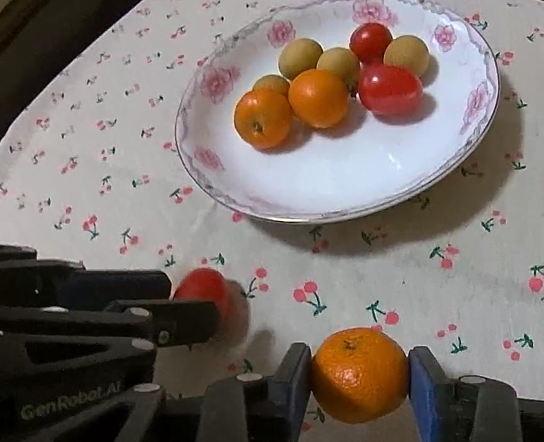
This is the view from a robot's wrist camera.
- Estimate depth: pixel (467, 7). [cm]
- I'd estimate 30 centimetres.
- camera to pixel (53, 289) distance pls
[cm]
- The camera is 19 centimetres from pixel (53, 289).
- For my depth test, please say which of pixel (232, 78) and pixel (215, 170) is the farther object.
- Pixel (232, 78), I'd say.
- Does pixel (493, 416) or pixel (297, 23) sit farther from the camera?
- Pixel (297, 23).
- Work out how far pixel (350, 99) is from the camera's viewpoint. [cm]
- Depth: 28 centimetres.
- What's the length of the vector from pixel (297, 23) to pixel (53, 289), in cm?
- It comes to 23 centimetres.
